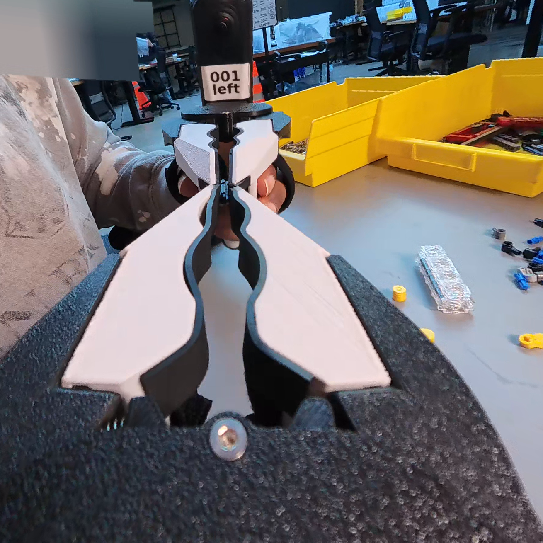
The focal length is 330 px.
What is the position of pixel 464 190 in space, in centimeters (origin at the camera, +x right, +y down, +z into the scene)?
(23.5, -10.4, 43.8)

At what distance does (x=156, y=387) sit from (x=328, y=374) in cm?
3.4

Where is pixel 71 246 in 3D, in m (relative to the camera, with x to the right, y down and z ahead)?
(-0.159, -0.020, 0.246)

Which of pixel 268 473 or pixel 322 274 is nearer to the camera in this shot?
pixel 268 473

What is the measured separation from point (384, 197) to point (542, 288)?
0.655ft

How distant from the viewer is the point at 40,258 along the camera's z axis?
224 mm

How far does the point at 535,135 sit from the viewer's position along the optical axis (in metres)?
0.51

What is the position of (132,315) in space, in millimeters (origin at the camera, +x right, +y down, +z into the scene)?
(-32, 10, 76)

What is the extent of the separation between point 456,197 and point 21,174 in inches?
17.86

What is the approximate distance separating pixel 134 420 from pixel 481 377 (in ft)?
0.79

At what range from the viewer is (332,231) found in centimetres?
39.7

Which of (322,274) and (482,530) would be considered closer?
(482,530)

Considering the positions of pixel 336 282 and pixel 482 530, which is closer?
pixel 482 530

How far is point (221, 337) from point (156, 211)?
0.16 m

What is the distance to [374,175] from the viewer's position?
1.678ft

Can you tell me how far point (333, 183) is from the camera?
19.93 inches

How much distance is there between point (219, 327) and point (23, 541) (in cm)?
25.2

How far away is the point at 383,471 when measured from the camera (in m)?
0.06

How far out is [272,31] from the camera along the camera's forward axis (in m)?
2.58

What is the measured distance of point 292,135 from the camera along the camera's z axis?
66.1 centimetres

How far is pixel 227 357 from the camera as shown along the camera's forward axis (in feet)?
0.88
